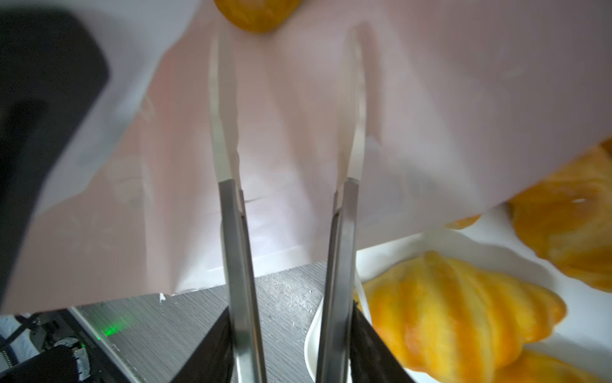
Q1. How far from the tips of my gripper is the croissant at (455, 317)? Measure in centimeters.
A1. 10.5 centimeters

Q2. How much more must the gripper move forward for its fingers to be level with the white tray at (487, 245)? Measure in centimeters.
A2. 6.5 centimeters

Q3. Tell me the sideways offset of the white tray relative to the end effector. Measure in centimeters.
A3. Right by 15.1 centimeters

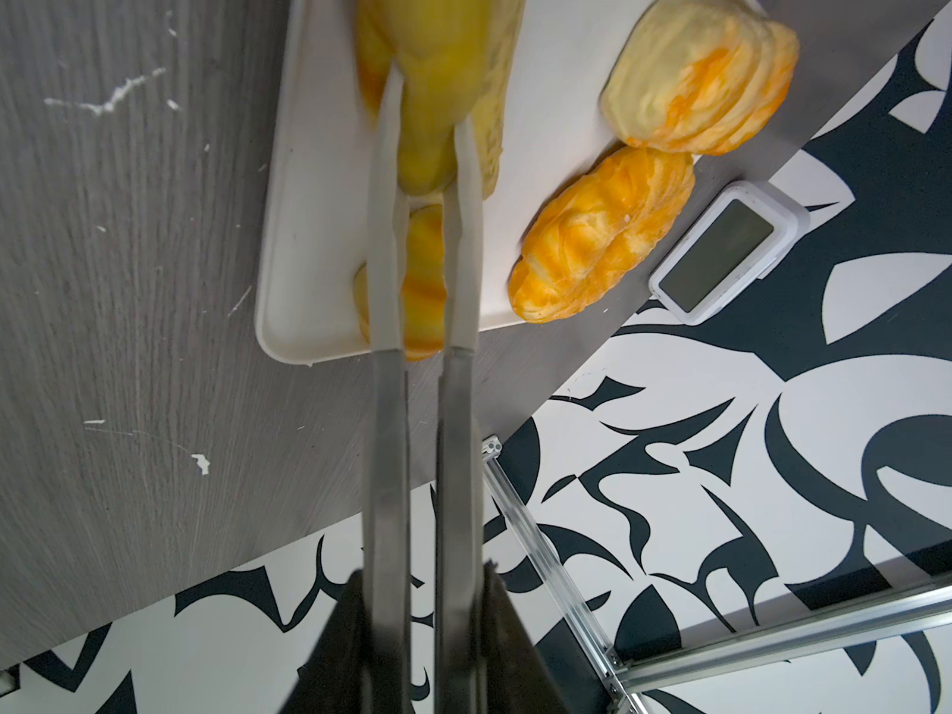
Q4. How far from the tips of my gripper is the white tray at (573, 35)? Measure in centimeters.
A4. 21.5 centimeters

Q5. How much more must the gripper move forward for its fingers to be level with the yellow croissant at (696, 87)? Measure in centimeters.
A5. 15.1 centimeters

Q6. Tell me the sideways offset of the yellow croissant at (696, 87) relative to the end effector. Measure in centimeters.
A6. Right by 12.7 centimeters

